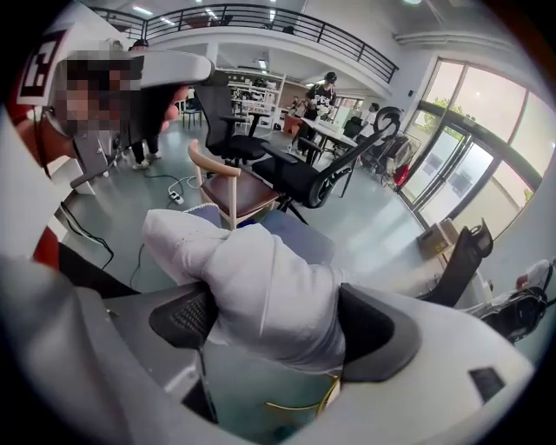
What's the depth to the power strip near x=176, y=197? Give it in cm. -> 113.2 cm
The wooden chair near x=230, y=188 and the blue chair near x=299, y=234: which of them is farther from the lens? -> The blue chair
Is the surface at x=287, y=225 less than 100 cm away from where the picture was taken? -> Yes
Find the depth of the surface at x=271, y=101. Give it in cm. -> 329.1 cm
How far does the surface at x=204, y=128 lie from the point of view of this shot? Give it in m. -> 2.812 m
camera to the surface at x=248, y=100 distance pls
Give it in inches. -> 118.0 in
